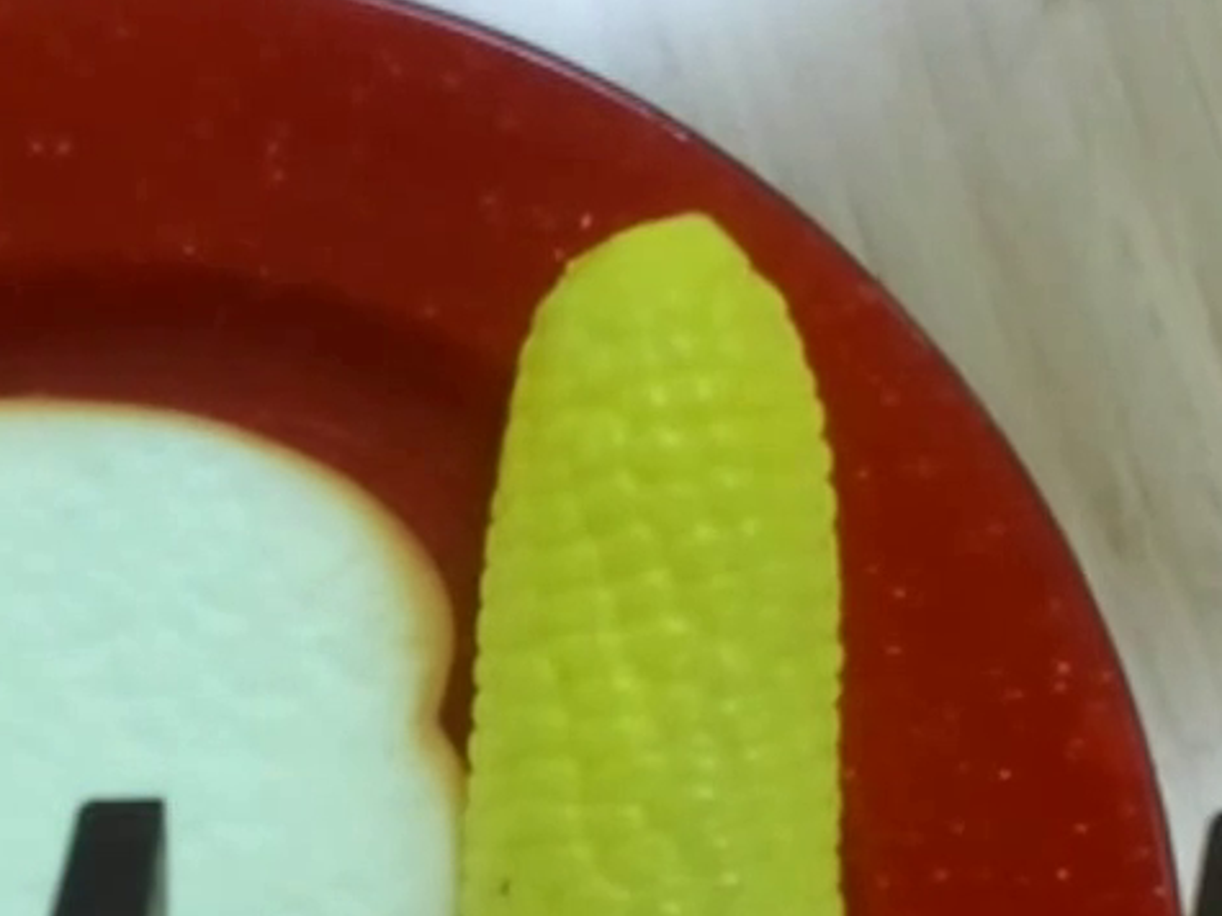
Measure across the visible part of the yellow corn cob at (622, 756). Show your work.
True span ≈ 3.8 cm
Edge pixels: (472, 753), (837, 762)
Apparent span = sqrt((837 - 472)^2 + (762 - 753)^2) = 365 px
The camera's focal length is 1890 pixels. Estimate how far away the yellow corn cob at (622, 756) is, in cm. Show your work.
Distance = focal length * true span / apparent span = 1890 * 3.8 / 365 = 19.7 cm
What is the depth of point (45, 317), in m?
0.23
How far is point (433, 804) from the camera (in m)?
0.21
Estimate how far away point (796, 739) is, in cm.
19.6
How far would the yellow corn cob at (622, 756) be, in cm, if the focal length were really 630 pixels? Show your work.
Distance = focal length * true span / apparent span = 630 * 3.8 / 365 = 6.6 cm
